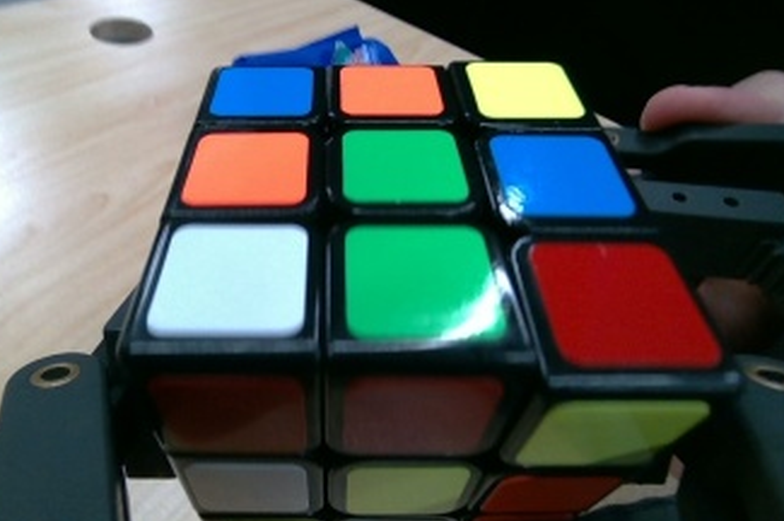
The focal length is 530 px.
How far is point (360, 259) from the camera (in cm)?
6.9
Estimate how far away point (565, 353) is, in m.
0.060
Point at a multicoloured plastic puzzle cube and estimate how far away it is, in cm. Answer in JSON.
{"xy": [425, 355], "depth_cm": 6.0}
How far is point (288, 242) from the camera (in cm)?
7.2
